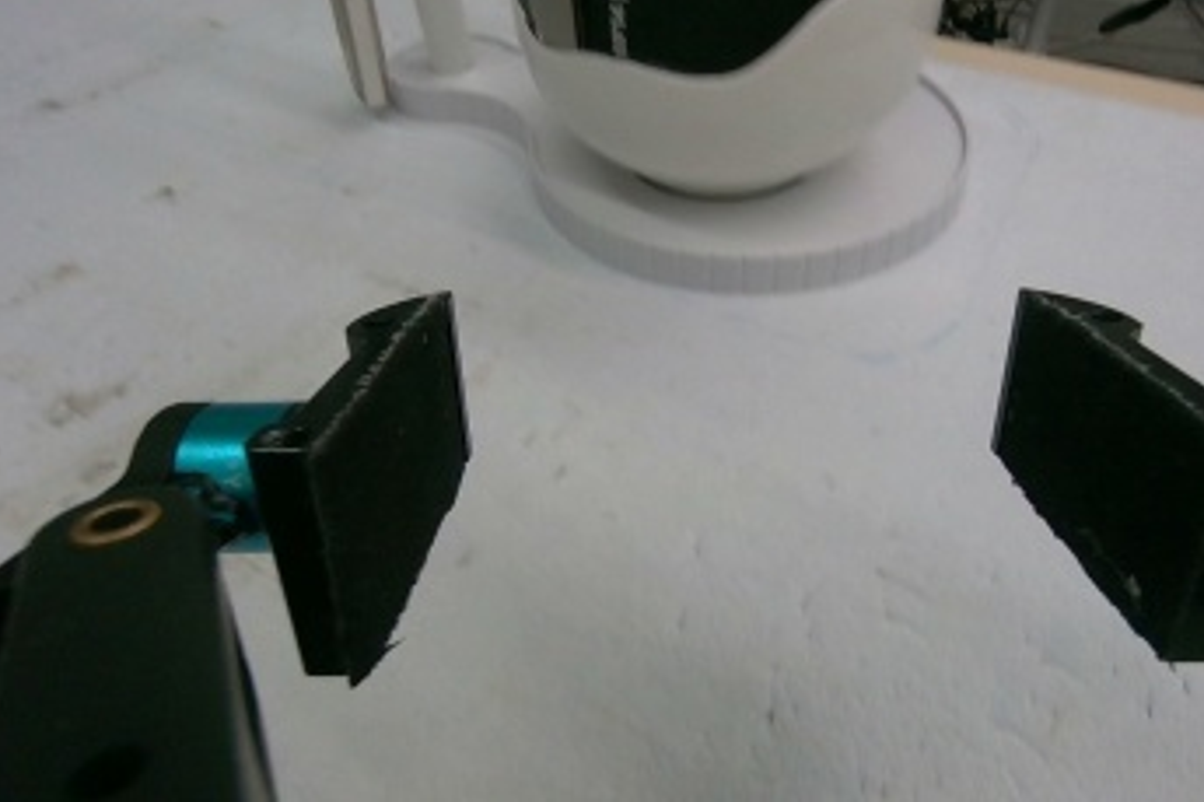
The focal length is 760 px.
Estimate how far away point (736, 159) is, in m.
0.229
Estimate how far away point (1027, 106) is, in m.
0.326
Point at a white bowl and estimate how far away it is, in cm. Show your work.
Pixel: (719, 134)
Edge pixels: (553, 110), (918, 67)
Span in the image = √((918 − 553)² + (110 − 67)²) = 368 px
Physical span ≈ 11.2 cm
Distance from the camera = focal length × physical span ÷ span in the image = 760 × 11.2 ÷ 368 = 23.1 cm
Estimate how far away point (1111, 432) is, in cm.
8.9
